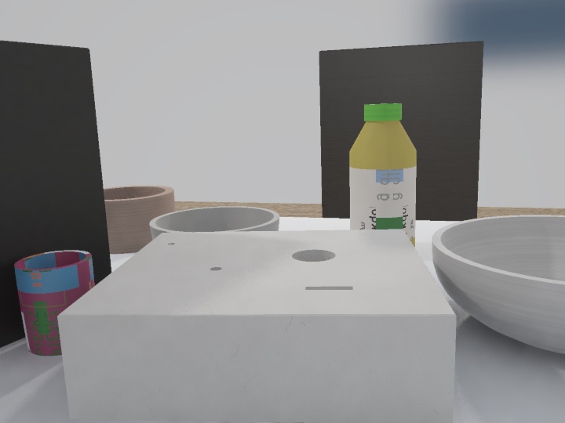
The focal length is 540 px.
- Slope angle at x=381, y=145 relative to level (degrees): 60°
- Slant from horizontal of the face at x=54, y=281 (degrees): 90°
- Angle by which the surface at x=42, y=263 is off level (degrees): 90°
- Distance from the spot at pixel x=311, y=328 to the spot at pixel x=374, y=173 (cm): 23.4 centimetres
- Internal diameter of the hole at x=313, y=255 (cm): 2.4 centimetres
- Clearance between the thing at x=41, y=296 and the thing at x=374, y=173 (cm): 21.7 centimetres
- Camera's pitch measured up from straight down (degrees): 79°
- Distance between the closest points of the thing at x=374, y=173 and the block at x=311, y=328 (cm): 8.5 centimetres
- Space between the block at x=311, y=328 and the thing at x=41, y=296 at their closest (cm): 2.0 centimetres
